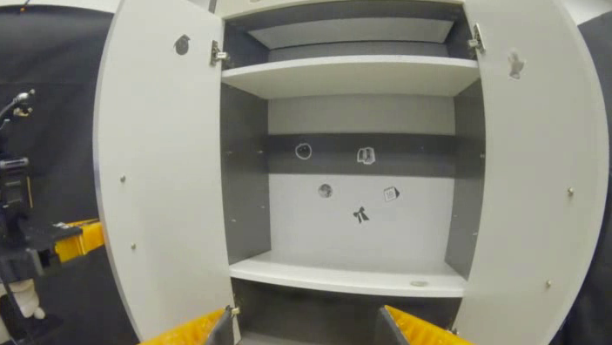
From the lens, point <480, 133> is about 0.44 metres away.
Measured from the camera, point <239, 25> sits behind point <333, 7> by 0.08 metres.
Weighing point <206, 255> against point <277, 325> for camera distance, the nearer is point <206, 255>.
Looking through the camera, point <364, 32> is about 0.62 metres away.
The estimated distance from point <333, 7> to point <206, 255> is 0.62 metres.
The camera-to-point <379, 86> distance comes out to 0.59 metres.
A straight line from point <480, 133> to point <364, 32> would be 0.41 metres long.
